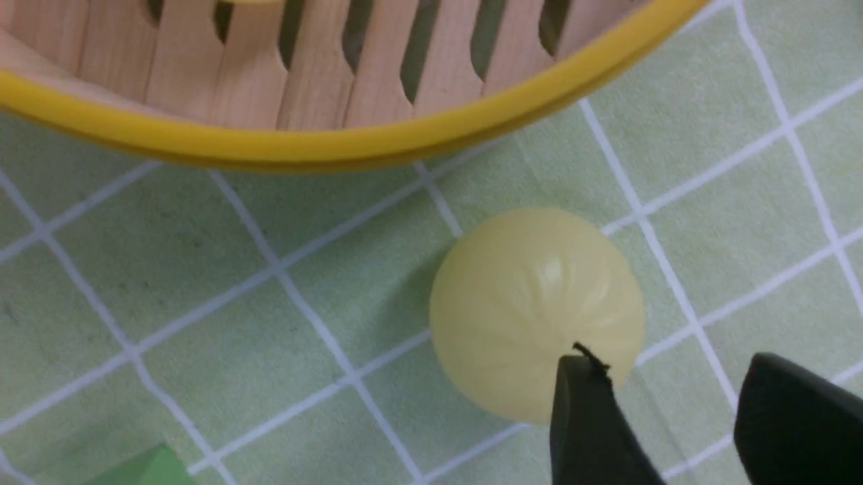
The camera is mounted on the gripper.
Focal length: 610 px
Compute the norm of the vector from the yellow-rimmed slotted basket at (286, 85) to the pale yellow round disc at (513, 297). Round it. 0.07 m.
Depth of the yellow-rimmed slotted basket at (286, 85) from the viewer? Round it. 0.13 m.
